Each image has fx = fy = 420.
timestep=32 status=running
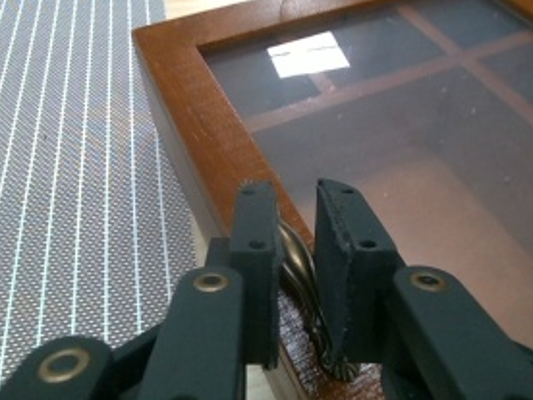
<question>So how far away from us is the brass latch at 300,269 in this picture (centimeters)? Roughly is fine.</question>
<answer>9 centimetres</answer>
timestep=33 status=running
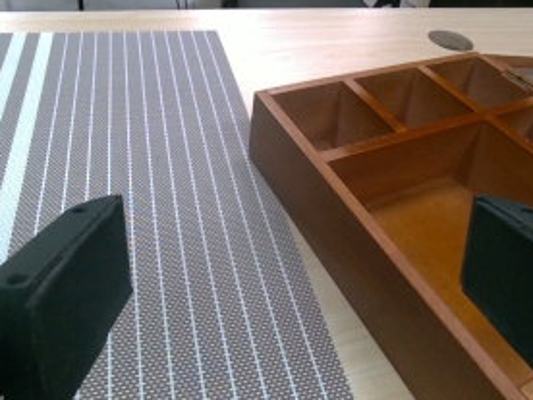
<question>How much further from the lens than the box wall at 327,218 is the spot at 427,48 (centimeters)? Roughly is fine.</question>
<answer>23 centimetres</answer>
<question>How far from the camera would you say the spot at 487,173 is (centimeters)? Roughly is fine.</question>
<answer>27 centimetres</answer>
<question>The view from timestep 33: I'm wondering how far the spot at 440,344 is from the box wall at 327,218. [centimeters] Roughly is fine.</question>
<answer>8 centimetres</answer>
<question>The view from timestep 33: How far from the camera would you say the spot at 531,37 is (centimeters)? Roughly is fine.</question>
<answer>49 centimetres</answer>
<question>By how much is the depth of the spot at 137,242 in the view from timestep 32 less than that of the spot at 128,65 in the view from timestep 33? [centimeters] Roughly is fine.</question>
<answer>16 centimetres</answer>
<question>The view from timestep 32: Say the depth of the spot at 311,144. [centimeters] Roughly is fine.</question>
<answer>15 centimetres</answer>
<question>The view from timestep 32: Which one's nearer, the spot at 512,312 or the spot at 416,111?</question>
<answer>the spot at 512,312</answer>
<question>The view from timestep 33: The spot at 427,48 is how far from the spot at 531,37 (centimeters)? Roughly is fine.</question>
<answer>15 centimetres</answer>
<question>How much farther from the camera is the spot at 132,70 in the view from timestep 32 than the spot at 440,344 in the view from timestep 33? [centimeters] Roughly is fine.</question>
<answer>9 centimetres</answer>
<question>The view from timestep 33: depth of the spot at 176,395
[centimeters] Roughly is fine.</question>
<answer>18 centimetres</answer>
